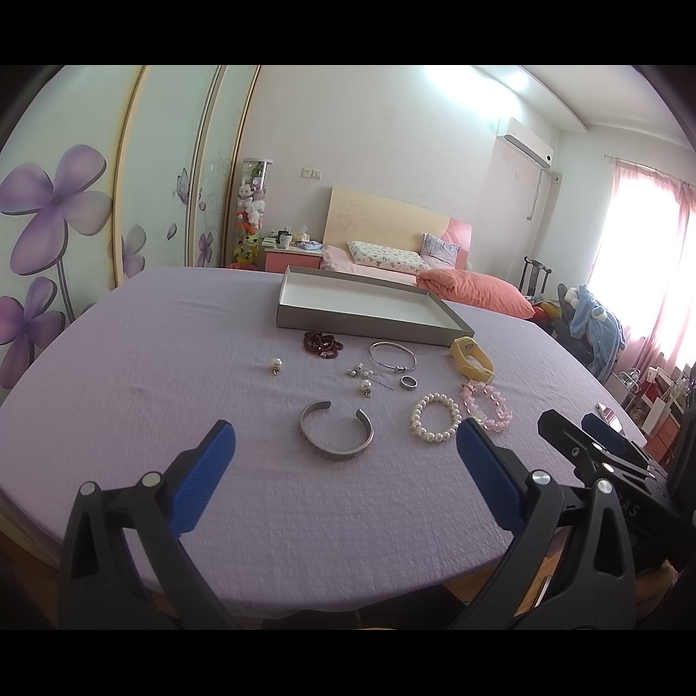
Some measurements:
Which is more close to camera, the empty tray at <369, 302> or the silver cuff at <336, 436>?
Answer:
the silver cuff
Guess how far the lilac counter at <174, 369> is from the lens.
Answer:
approx. 9.8 inches
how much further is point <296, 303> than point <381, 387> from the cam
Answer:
approx. 5.7 inches
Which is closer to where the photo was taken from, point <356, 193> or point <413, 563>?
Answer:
point <413, 563>
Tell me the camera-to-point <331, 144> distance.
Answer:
approx. 71.3 inches
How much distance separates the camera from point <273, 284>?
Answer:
approx. 20.0 inches
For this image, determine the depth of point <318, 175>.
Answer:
approx. 76.8 inches
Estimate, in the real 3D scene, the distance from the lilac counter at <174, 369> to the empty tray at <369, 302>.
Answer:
approx. 14.7 inches
